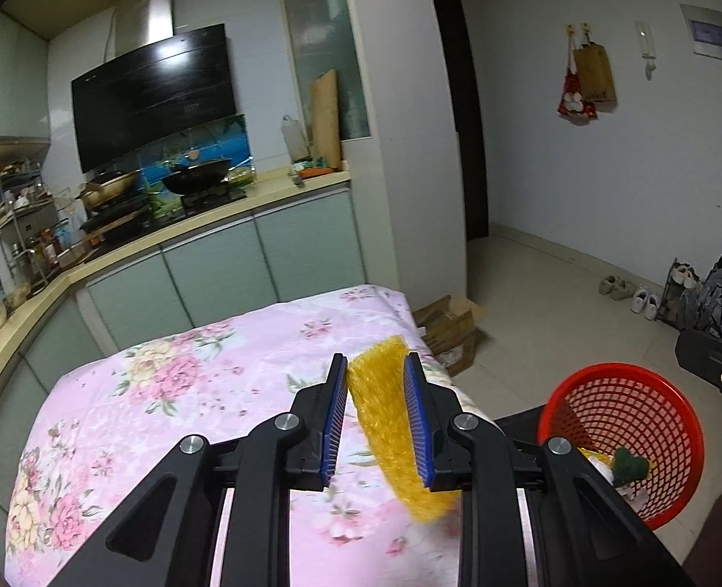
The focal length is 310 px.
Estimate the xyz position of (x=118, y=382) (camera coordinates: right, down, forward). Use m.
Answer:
(-0.367, 0.134, 0.349)

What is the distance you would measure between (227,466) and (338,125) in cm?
117.3

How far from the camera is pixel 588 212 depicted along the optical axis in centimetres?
150.4

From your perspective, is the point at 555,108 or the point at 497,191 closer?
the point at 555,108

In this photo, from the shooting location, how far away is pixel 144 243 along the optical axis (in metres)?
0.889

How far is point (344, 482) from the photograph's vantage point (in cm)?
21.7

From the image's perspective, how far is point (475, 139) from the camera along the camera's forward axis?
1.982 m

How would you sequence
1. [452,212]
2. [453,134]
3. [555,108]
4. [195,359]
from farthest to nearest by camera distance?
[555,108] → [452,212] → [453,134] → [195,359]

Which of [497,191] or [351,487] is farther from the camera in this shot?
[497,191]

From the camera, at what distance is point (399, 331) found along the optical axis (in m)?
0.382

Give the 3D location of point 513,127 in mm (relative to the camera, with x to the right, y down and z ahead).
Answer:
(1044, -1147, 1736)

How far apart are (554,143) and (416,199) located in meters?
1.331

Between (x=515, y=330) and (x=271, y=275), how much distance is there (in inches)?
43.30

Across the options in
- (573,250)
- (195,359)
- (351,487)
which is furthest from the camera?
(573,250)

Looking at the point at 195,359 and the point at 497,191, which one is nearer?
the point at 195,359

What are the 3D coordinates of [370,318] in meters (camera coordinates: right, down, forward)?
(0.012, 0.034, 0.418)

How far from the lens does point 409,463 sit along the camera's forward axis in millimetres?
109

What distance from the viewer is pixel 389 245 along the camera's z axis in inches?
40.93

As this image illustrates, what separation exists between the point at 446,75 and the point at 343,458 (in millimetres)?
1097

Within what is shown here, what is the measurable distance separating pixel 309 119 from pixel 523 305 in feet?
4.766

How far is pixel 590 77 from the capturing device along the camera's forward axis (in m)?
0.994

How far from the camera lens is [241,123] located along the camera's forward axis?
1.317m

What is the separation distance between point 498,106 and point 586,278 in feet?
4.335
